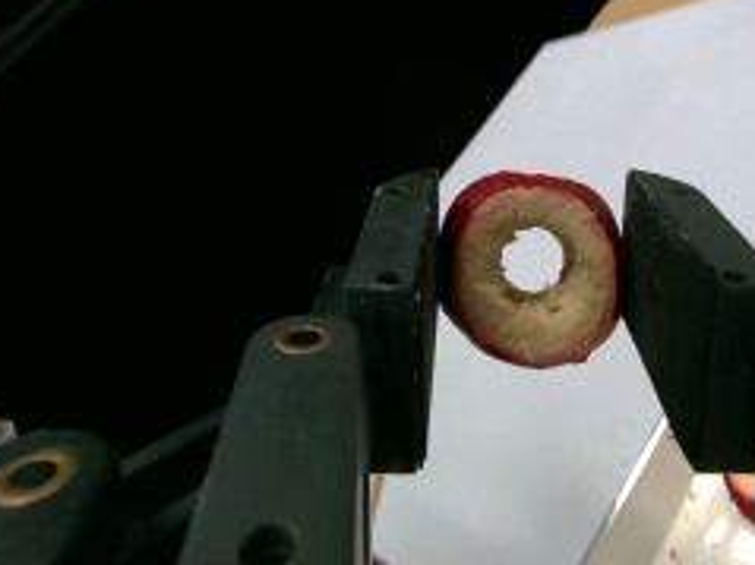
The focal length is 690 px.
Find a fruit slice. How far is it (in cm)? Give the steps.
Position in the image: (535, 326)
Endpoints: (529, 175), (529, 364)
Span in pixels = 364 − 175 = 189 px
Actual span ≈ 2.4 cm
Depth = focal length × actual span / span in pixels = 690 × 2.4 / 189 = 8.8 cm
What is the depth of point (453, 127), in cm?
152.9
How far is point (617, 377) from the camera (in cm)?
27.1
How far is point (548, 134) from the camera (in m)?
0.480
